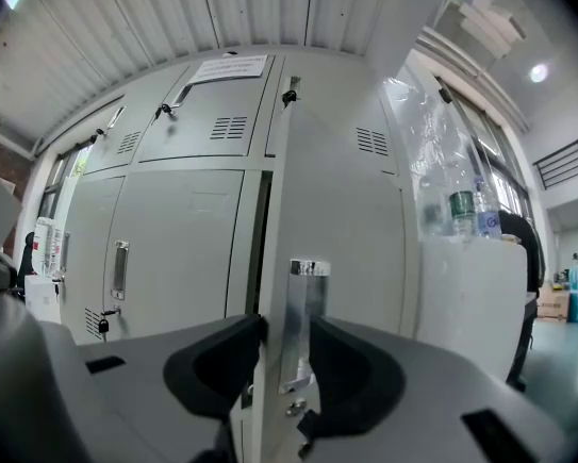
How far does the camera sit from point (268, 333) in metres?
0.10

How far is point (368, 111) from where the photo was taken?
1.017ft

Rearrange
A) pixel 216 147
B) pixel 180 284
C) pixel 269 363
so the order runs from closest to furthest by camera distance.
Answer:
pixel 269 363 < pixel 180 284 < pixel 216 147

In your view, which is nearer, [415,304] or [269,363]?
[269,363]

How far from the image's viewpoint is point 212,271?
0.22m

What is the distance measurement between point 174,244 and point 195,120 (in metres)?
0.27

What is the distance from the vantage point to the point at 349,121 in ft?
0.97

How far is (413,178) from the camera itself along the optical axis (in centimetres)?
28.4

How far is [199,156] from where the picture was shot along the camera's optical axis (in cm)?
26.5

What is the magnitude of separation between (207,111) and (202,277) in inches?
13.96

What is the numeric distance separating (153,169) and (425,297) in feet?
1.90

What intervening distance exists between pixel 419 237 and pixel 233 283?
33.5 centimetres

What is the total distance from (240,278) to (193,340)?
17.6 centimetres

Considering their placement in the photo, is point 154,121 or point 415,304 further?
point 154,121

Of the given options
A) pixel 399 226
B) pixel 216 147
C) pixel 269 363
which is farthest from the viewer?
pixel 216 147

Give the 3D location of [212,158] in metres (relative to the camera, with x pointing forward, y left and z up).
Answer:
(0.264, 0.139, 0.136)

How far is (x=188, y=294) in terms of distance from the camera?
0.21 m

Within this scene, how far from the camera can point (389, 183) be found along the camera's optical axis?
0.27 m

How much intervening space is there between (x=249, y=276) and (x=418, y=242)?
0.988ft

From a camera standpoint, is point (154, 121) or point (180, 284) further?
point (154, 121)

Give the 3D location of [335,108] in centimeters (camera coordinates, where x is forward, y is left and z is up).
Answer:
(30.4, -10.6, 27.6)

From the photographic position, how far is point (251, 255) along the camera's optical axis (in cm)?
23.2

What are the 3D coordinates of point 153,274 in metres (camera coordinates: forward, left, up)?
(0.215, 0.226, -0.070)
